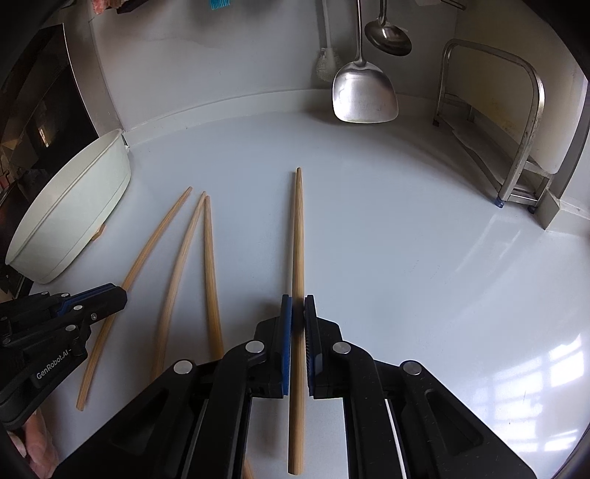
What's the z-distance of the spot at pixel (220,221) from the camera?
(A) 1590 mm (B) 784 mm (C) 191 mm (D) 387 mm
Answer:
C
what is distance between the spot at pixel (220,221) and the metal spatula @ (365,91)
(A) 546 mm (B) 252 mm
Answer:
B
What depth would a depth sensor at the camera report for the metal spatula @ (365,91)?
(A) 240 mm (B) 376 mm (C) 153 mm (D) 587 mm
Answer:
A
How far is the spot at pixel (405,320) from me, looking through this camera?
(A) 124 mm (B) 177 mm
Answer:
A
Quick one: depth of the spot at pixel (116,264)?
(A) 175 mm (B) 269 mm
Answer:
A
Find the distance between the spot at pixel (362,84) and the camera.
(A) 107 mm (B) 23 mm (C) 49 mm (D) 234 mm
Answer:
D
